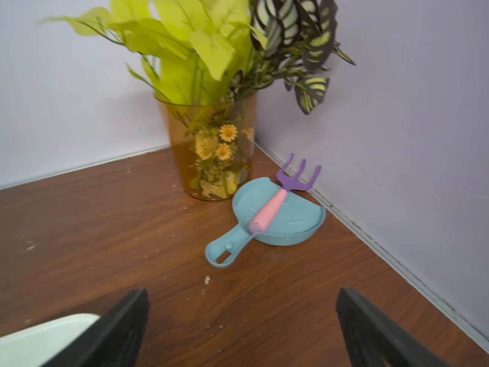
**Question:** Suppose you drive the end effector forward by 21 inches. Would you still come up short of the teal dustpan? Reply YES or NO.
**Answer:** NO.

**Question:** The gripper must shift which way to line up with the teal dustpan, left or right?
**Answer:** Right.

